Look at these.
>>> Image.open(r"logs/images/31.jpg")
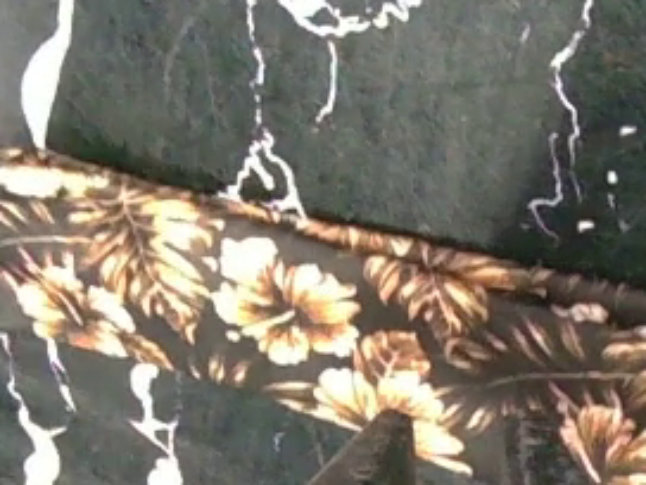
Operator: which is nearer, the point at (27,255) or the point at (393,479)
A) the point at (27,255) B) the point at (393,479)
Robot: B
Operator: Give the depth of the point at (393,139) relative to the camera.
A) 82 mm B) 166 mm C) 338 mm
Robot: B
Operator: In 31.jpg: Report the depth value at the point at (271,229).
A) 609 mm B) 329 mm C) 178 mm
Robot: C
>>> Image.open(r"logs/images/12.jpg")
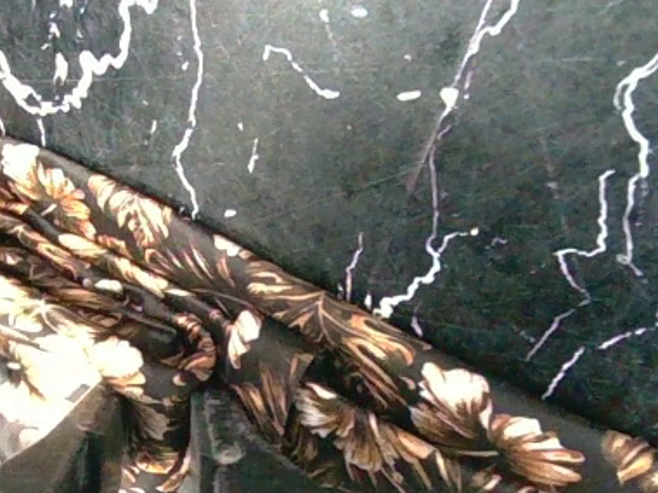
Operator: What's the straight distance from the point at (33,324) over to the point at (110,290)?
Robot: 16 mm.
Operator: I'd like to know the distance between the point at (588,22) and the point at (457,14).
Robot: 15 mm.
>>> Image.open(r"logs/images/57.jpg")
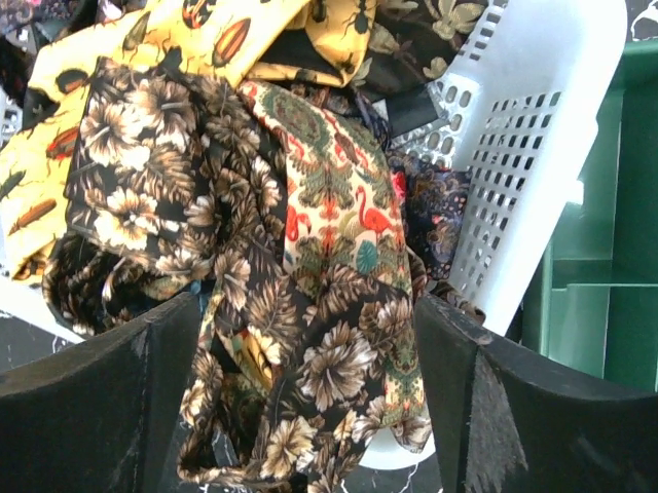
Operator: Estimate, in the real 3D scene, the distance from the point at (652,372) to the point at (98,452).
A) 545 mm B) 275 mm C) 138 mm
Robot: B
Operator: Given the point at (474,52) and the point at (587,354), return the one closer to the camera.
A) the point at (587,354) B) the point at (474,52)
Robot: B
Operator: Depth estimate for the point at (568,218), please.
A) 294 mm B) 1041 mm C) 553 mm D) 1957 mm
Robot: A
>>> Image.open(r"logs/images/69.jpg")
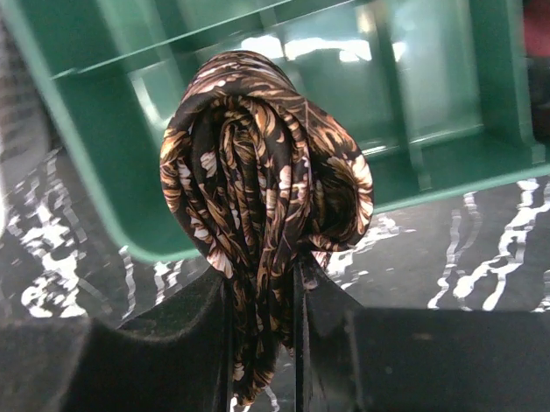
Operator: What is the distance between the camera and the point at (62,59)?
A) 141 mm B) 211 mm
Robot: B
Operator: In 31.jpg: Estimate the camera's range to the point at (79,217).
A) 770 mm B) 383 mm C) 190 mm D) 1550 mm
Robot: C
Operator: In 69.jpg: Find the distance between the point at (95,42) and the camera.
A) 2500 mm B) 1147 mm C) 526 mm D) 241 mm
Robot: D
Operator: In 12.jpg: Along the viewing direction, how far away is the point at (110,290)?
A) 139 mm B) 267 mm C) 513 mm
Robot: A
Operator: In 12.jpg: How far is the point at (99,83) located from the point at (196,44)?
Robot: 25 mm.
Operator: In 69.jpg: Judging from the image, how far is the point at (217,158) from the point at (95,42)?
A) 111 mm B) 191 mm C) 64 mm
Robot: B
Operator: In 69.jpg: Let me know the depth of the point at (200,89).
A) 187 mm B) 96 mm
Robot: B
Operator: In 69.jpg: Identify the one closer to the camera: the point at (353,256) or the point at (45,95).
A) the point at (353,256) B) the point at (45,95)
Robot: B
